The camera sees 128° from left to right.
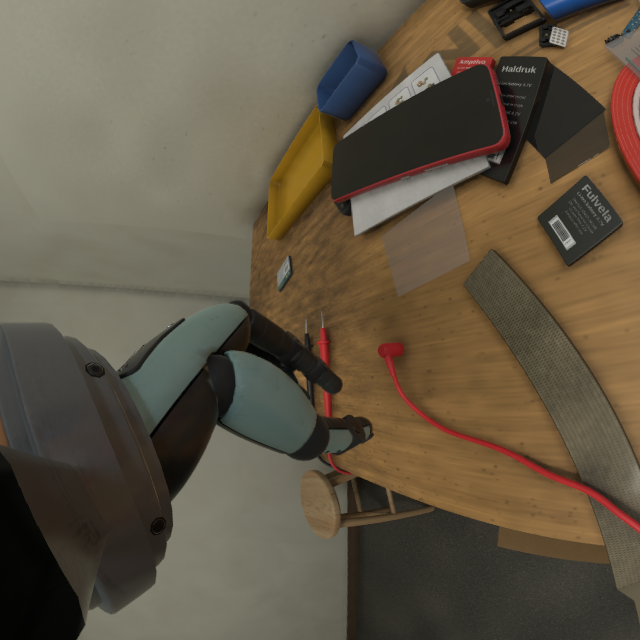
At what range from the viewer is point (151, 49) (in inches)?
7.45

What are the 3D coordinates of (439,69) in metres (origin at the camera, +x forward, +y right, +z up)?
(0.143, 0.090, 0.188)

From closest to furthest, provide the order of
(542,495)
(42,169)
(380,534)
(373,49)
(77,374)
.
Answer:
(77,374)
(542,495)
(373,49)
(42,169)
(380,534)

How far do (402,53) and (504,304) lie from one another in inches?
10.96

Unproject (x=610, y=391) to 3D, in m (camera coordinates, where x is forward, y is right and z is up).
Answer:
(0.076, 0.128, -0.031)

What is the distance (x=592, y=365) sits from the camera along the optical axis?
0.086 m

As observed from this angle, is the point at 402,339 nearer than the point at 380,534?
Yes

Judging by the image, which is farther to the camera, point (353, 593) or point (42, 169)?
point (353, 593)

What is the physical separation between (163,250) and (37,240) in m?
0.444

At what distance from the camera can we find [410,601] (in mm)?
892

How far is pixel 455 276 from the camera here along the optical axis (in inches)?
6.48

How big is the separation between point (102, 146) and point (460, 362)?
584 mm

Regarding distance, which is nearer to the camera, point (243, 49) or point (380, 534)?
point (243, 49)

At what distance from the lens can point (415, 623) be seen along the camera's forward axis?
80.9cm

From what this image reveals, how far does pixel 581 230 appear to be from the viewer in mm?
88

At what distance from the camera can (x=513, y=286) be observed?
0.125m

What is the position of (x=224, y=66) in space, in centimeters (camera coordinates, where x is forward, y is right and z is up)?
(24.5, -12.1, 32.0)

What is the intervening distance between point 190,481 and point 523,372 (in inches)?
52.49

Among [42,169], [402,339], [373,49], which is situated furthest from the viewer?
[42,169]

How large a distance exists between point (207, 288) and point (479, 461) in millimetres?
1188

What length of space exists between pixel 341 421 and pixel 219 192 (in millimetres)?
557

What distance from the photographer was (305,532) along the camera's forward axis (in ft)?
4.002

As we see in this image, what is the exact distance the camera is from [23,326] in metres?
0.032
